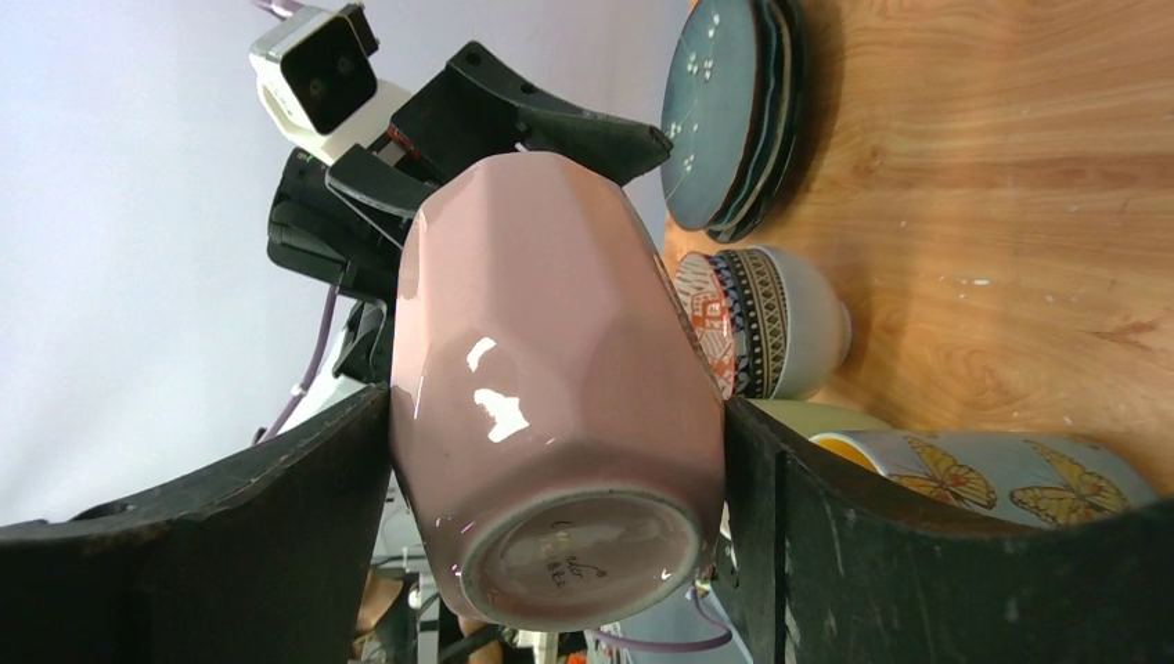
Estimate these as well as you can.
<question>Working rightmost-first in the camera view, which should be grasped before the other, the butterfly-print mug at (x=1041, y=480) or the pink mug at (x=560, y=457)?</question>
<answer>the butterfly-print mug</answer>
<question>Consider two claims. First: the pink mug at (x=560, y=457) is farther from the lens than the butterfly-print mug at (x=1041, y=480). Second: the butterfly-print mug at (x=1041, y=480) is farther from the lens than the pink mug at (x=560, y=457). Which one is wrong, the second claim or the first claim?</question>
<answer>the first claim</answer>
<question>If the butterfly-print mug at (x=1041, y=480) should be pushed toward the pink mug at (x=560, y=457), do the fingers go on its right or left side in the camera image?</question>
<answer>right</answer>
